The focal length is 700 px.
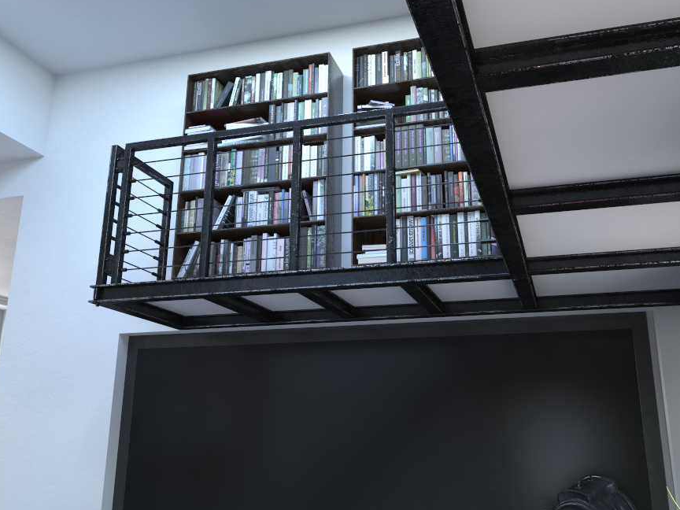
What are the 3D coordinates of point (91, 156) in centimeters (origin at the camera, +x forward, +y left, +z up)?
(528, 187, 74)

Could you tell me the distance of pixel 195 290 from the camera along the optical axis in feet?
11.9

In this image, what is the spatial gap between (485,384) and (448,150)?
1387 millimetres

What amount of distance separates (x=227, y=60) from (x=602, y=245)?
10.7 feet

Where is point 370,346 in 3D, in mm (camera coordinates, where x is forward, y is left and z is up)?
(4342, -189, -569)

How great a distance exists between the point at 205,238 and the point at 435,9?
2.64 m

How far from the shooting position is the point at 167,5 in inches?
184

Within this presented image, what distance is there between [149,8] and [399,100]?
1.81 meters

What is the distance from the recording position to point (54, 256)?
16.8ft

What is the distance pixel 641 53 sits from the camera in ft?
4.51

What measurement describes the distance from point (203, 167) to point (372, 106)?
120 cm

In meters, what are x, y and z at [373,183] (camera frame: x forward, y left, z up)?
(4.18, -0.20, 0.43)

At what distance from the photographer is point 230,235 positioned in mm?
4517

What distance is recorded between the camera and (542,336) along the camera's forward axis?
4.04 meters

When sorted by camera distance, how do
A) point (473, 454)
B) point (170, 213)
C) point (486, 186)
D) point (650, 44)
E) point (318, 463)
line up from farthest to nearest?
point (170, 213) > point (318, 463) > point (473, 454) > point (486, 186) > point (650, 44)

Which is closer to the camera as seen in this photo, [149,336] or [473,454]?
[473,454]

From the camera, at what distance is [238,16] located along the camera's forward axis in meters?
4.78

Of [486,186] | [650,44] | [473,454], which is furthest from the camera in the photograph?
[473,454]

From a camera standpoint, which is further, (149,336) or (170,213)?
(149,336)

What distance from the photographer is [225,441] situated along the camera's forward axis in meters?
4.48

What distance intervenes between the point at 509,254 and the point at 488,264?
41 cm

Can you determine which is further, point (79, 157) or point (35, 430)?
point (79, 157)

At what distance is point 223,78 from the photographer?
15.9 feet
